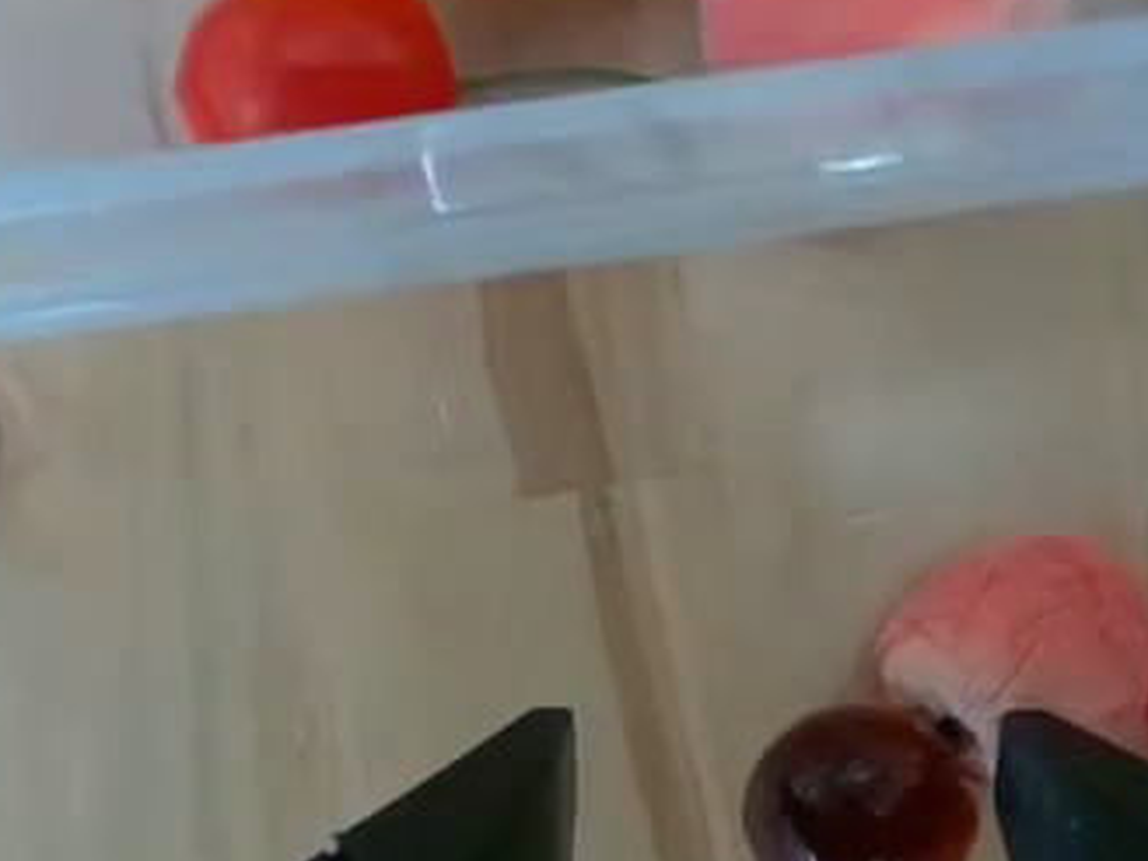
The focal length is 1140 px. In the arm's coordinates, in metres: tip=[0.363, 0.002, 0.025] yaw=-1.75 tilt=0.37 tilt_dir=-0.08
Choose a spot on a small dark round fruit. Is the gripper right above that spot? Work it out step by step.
Small dark round fruit: pixel (862, 817)
Spot straight below the gripper: (793, 759)
Gap right in the picture ≈ 0.007 m
Gap up in the picture ≈ -0.006 m
Picture right, in the arm's axes = (cos(yaw), sin(yaw)) = (cos(-1.75), sin(-1.75)) = (-0.178, -0.984)
Picture up, in the arm's axes = (-sin(yaw), cos(yaw)) = (0.984, -0.178)
Move = gap right · picture right + gap up · picture up = 0.007 · (-0.178, -0.984) + (-0.006) · (0.984, -0.178) = (-0.007, -0.006) m
New position = tip + move = (0.363, 0.002) + (-0.007, -0.006) = (0.356, -0.004) m
Distance to move = √((-0.007)² + (-0.006)²) = 0.009 m
Lined up (within 0.02 m)? 0.009 < 0.02, so yes
